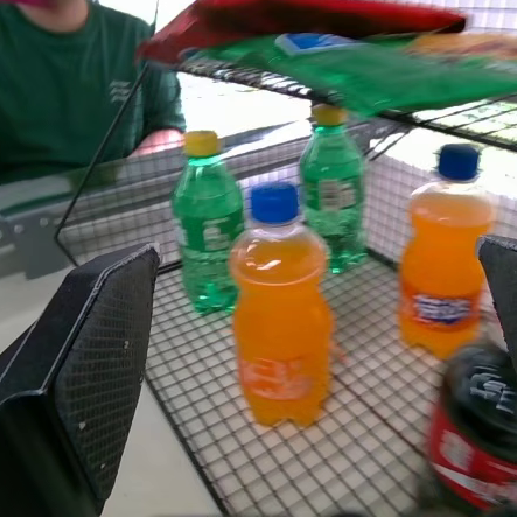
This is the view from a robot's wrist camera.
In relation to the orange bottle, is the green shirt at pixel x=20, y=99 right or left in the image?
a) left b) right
a) left
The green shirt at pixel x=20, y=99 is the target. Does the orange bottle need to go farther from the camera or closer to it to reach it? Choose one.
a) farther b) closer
a) farther
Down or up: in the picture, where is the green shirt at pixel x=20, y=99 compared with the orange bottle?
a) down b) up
b) up
